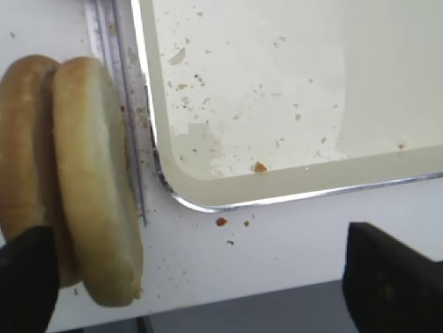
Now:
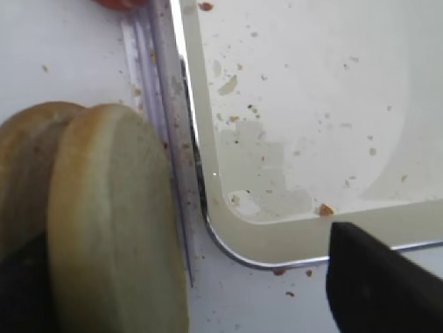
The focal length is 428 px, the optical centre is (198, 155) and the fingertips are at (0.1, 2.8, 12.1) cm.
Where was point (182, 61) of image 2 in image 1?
[138, 34]
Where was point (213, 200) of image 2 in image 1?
[164, 156]
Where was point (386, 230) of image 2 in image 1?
[309, 182]
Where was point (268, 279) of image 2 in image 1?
[211, 229]
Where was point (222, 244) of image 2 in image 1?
[173, 191]
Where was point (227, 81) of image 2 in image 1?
[176, 53]
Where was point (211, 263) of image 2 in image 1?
[161, 216]
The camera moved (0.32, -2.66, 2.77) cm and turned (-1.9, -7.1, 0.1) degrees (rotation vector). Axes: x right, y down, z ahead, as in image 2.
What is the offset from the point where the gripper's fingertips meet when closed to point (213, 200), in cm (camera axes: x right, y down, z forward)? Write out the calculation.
Match in image 1: (164, 156)
Lens distortion: small
Corrected for the turn = (164, 156) rotated by (1.9, 7.1, -0.1) degrees = (217, 142)
Disparity in y = 142 - 200 = -58 px
Pixels from centre = 142 - 155 = -13 px
Depth = (focal length × move down - pixels from centre × move ahead) / disparity = (428 × (-2.66) - (-13) × 2.77) / (-58) = (-1138.48 - (-36.01)) / (-58) = -1102.47 / (-58) = 19.0 cm
Right of the camera = (x - centre x) × depth / focal length = (213 - 198) × 19.0 / 428 = 0.7 cm
Down from the camera = (y - centre y) × depth / focal length = (200 - 155) × 19.0 / 428 = 2.0 cm
From the fingertips = (right, down, depth) - fingertips = (0.7, 2.0, 19.0) - (0.1, 2.8, 12.1) = (0.6, -0.8, 6.9) cm
Between the fingers? no
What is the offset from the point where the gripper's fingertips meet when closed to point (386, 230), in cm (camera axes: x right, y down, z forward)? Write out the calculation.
Match in image 1: (309, 182)
Lens distortion: small
Corrected for the turn = (309, 182) rotated by (1.9, 7.1, -0.1) degrees = (368, 168)
Disparity in y = 168 - 230 = -62 px
Pixels from centre = 168 - 155 = 13 px
Depth = (focal length × move down - pixels from centre × move ahead) / disparity = (428 × (-2.66) - 13 × 2.77) / (-62) = (-1138.48 - 36.01) / (-62) = -1174.49 / (-62) = 18.9 cm
Right of the camera = (x - centre x) × depth / focal length = (386 - 198) × 18.9 / 428 = 8.3 cm
Down from the camera = (y - centre y) × depth / focal length = (230 - 155) × 18.9 / 428 = 3.3 cm
From the fingertips = (right, down, depth) - fingertips = (8.3, 3.3, 18.9) - (0.1, 2.8, 12.1) = (8.2, 0.5, 6.8) cm
Between the fingers? no
